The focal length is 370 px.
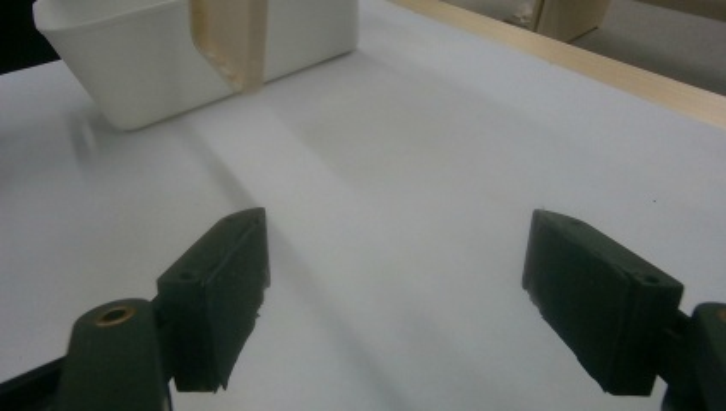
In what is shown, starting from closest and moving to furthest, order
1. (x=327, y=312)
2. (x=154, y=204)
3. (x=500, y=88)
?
(x=327, y=312)
(x=154, y=204)
(x=500, y=88)

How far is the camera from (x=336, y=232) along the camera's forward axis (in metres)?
0.241

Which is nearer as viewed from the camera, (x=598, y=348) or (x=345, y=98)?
(x=598, y=348)

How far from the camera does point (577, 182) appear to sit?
0.259m

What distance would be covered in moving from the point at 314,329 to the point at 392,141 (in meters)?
0.165

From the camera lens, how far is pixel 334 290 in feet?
0.700

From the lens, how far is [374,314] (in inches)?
7.95

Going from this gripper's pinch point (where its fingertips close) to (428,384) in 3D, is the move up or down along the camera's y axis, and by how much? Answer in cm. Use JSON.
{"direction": "down", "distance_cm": 7.8}

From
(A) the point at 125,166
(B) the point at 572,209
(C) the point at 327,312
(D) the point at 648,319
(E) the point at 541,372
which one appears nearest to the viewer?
(D) the point at 648,319

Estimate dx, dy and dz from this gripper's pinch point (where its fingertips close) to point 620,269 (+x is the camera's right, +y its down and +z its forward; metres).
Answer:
(0.036, 0.005, -0.048)

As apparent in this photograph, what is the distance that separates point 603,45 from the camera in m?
1.823

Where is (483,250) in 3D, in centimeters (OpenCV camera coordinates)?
(7.4, 2.7, 22.5)

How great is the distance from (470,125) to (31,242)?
33.2 cm

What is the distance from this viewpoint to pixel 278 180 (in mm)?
279

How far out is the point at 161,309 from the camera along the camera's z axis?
6.6cm

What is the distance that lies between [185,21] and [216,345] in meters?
0.314

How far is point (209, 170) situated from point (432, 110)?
194mm

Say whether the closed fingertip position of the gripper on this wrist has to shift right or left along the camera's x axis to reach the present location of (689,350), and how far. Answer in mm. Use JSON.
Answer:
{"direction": "right", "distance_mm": 42}

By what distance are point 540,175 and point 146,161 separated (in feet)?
1.004

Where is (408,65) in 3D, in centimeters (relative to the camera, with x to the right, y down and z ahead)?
(4.8, -14.5, 38.5)

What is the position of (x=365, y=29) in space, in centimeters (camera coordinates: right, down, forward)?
(0.4, -21.3, 45.0)

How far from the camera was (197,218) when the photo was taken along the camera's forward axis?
0.258m

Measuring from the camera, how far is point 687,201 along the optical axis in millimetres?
242

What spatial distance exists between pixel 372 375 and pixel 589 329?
131 millimetres

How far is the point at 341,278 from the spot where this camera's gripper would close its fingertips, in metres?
0.114

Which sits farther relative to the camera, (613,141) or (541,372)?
(613,141)
